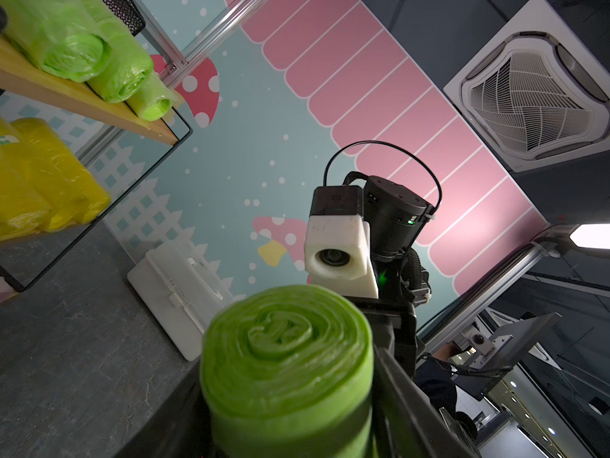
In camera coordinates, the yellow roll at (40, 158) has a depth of 10.9 in.
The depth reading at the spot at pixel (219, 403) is 2.4 in.
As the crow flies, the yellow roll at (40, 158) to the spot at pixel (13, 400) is 11.2 in.
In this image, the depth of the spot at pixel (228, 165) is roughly 29.1 in.
